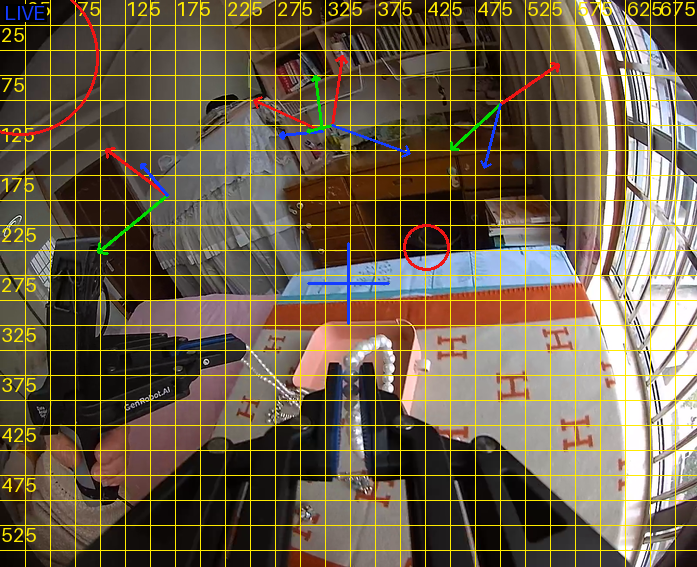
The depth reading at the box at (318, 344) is 45 cm.
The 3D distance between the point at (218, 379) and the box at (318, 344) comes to 45 cm.
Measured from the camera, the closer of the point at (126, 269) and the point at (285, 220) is the point at (285, 220).
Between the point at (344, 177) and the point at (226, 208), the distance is 72 cm.
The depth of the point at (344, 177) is 111 cm.
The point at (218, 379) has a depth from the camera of 71 cm.
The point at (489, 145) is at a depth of 83 cm.
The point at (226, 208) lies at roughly 135 cm from the camera.
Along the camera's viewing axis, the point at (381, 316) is 49 cm out.
